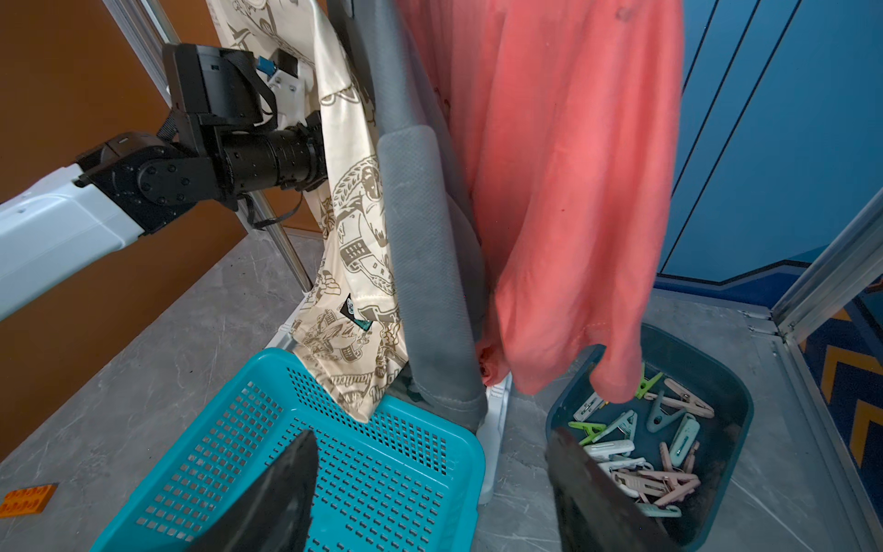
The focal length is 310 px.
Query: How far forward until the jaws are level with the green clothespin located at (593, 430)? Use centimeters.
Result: 22.5
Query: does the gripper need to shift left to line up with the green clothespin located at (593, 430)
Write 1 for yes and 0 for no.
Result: 0
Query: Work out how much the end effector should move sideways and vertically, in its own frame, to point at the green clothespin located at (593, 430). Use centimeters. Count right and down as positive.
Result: [21.7, 28.2]
